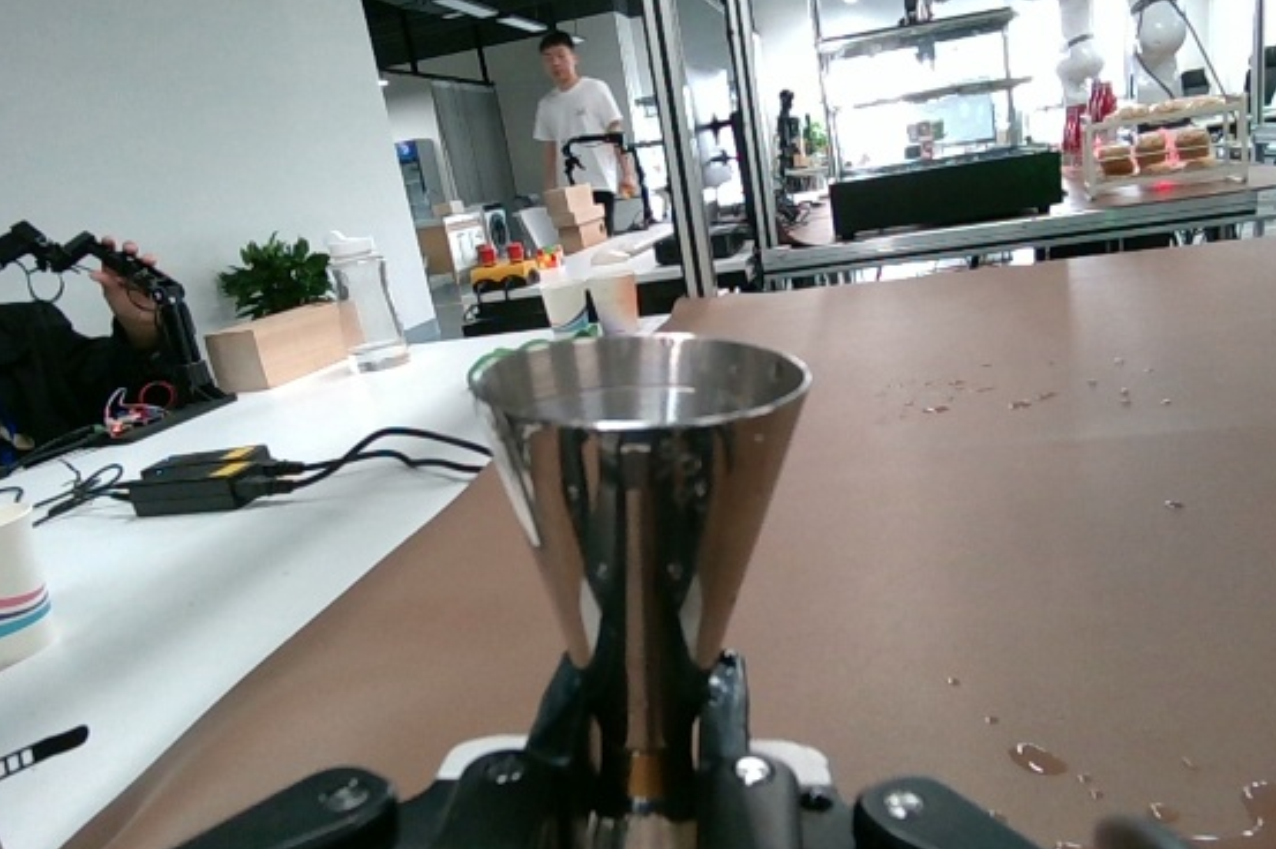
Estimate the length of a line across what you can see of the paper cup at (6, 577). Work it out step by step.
Real size ~ 9.4 cm
Edge pixels: (6, 506), (6, 663)
Size in pixels = 663 - 506 = 157 px
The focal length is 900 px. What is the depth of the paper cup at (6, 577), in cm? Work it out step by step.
Depth = focal length * real size / size in pixels = 900 * 9.4 / 157 = 53.9 cm
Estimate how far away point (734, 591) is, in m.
0.127
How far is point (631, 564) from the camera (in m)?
0.115
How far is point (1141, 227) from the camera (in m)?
1.800
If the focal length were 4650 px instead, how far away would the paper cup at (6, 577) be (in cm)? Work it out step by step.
Depth = focal length * real size / size in pixels = 4650 * 9.4 / 157 = 278.4 cm
